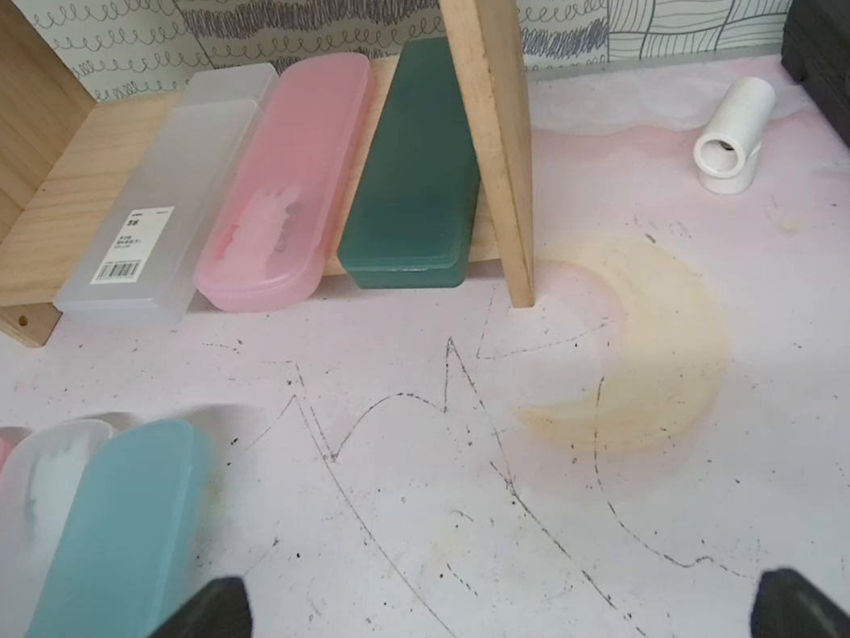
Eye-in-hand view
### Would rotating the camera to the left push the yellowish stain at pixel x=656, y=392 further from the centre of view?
yes

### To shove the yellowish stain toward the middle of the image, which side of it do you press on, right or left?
right

